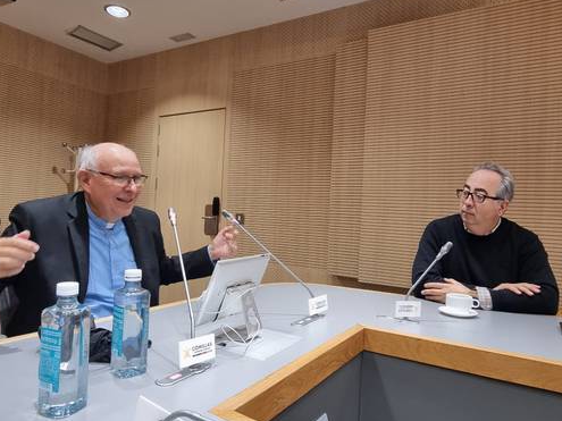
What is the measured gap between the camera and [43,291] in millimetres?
1389

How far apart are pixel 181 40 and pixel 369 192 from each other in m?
2.56

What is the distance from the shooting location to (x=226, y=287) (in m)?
1.16

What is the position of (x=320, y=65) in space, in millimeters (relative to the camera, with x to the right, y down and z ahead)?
(340, -1253, 3466)

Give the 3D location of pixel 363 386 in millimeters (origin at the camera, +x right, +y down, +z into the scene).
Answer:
(282, 600, 1389)

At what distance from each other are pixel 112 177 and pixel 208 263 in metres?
0.56

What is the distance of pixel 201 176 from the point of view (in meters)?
4.14

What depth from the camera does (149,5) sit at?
3.38 metres

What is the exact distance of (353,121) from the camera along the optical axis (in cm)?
324

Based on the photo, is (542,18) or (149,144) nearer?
(542,18)

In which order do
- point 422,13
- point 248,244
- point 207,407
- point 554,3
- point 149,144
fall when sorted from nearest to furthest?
1. point 207,407
2. point 554,3
3. point 422,13
4. point 248,244
5. point 149,144

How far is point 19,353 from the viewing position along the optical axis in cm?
101

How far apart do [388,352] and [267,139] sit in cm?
267

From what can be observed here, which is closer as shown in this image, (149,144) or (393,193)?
(393,193)

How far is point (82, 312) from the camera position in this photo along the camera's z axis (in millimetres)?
783

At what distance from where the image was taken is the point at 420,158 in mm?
2888

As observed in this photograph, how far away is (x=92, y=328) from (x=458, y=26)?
288 centimetres

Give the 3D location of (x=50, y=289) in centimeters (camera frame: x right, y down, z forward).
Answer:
(-80, 28, 139)

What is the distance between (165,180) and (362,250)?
2386 mm

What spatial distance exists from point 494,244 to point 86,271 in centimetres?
187

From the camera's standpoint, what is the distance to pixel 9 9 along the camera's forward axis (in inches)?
139

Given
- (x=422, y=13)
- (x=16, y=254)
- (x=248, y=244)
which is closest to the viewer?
(x=16, y=254)

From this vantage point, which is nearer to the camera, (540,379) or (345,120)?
(540,379)
